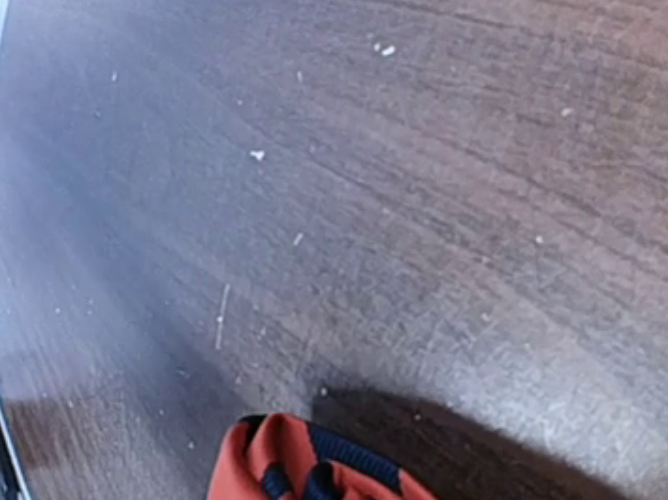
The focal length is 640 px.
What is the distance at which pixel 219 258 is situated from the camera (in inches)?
6.63

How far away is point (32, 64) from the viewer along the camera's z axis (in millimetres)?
376

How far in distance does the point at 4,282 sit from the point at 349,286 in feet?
1.27

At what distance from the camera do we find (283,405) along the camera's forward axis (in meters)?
0.14

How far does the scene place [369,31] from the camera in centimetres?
12.5

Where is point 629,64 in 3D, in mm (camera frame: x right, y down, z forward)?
(42, -27, 81)

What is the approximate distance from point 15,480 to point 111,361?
0.28 metres

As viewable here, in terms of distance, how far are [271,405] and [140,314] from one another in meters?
0.08

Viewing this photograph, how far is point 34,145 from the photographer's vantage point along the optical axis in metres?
0.36

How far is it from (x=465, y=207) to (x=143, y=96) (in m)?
0.15

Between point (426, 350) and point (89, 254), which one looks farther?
point (89, 254)

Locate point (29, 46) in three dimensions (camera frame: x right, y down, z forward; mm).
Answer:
(-210, -144, 393)

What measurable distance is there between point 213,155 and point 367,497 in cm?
10.6

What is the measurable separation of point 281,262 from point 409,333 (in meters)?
0.04

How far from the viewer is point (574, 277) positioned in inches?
3.48

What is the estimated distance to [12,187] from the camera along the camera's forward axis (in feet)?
1.35

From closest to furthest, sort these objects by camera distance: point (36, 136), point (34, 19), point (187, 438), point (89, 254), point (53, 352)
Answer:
point (187, 438) → point (89, 254) → point (53, 352) → point (36, 136) → point (34, 19)

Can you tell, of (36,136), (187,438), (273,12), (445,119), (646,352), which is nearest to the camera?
(646,352)

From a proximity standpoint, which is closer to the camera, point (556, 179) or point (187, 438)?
point (556, 179)

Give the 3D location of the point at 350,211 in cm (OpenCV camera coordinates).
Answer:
(0.3, -0.8, 12.8)

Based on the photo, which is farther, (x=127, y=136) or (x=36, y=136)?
(x=36, y=136)

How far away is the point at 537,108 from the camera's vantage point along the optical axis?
0.308 ft

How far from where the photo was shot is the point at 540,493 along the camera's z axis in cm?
9.0
